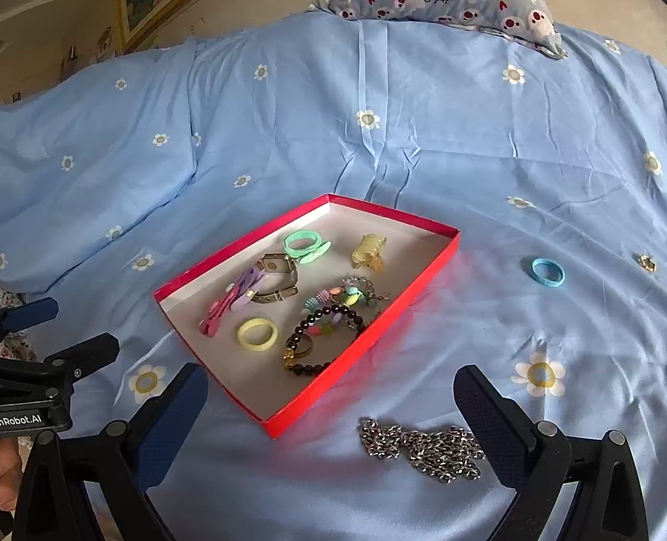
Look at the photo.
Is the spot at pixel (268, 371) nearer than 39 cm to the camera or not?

Yep

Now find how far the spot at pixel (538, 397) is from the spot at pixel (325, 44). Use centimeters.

Approx. 71.4 cm

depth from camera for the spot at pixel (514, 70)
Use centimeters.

Approx. 40.0 cm

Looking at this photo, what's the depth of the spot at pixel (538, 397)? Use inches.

Approx. 6.2 in

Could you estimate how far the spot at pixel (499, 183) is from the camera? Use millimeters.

Approx. 428 mm

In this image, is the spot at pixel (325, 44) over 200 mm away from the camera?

Yep

